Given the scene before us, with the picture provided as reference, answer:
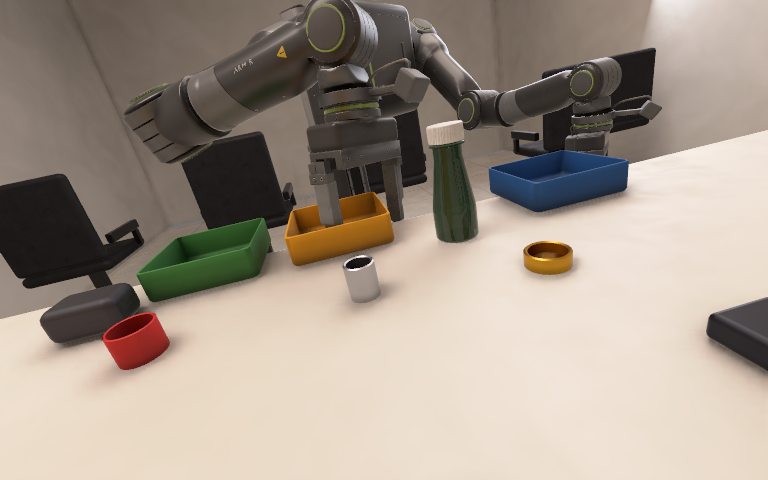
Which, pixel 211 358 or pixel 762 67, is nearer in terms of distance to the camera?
pixel 211 358

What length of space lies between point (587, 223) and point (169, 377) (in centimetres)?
37.5

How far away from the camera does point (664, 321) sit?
20.0 cm

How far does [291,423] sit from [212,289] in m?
0.23

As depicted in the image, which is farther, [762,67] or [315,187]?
[762,67]

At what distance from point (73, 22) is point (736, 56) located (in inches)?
226.17

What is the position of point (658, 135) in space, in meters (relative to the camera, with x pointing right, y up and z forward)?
(2.121, 0.808, 2.687)

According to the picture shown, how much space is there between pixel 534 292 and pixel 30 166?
380.7 cm

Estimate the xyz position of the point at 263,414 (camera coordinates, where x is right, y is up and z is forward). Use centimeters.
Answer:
(-6.7, -9.7, 19.4)

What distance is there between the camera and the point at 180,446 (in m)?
0.18

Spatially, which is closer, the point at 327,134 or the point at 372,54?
the point at 327,134

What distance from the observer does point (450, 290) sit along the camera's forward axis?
274 millimetres

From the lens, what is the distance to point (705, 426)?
142mm

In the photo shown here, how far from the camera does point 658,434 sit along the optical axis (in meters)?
0.14

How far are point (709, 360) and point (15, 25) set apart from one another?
461.1 centimetres

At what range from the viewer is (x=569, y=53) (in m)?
3.37

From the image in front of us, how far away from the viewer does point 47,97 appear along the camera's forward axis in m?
3.05

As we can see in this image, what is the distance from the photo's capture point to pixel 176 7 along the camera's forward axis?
382.4 centimetres

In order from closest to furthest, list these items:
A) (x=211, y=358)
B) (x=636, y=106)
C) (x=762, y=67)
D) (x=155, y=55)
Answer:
(x=211, y=358), (x=762, y=67), (x=636, y=106), (x=155, y=55)

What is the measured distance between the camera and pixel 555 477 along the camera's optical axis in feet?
0.45

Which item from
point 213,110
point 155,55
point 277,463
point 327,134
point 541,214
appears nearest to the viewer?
point 277,463

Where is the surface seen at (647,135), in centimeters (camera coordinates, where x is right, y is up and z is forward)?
(210.5, 83.5, 277.8)

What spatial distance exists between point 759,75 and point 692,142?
0.52 m
